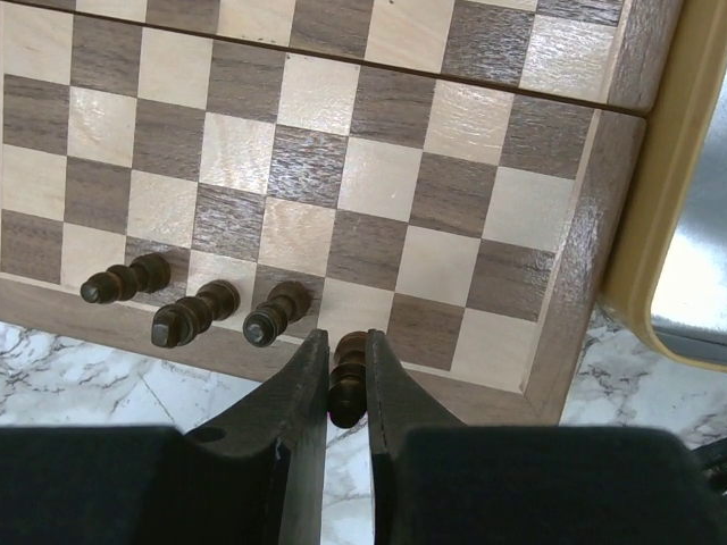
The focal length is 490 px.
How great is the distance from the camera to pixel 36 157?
22.0 centimetres

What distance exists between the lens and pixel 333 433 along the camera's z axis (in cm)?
25.4

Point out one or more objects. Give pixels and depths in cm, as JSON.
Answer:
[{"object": "board", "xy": [341, 172], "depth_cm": 20.4}]

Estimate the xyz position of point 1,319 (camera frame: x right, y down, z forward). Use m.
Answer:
(-0.174, 0.023, 0.238)

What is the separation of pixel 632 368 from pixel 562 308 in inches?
2.36

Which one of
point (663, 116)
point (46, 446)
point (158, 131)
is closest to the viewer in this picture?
point (46, 446)

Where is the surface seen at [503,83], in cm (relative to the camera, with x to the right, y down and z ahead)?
(5.4, -7.3, 19.0)

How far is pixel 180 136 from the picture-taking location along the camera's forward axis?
0.689 feet

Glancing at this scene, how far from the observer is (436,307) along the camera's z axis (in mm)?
210

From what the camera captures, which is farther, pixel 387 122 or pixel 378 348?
pixel 387 122

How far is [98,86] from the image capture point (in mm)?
210

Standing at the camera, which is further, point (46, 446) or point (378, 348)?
point (378, 348)

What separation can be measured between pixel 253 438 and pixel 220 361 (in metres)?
0.166

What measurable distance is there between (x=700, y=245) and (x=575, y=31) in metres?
0.109

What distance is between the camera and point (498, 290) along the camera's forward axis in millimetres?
205

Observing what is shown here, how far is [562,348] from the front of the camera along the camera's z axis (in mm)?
206

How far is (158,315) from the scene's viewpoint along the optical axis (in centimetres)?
17.3

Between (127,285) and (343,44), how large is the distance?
0.419 feet
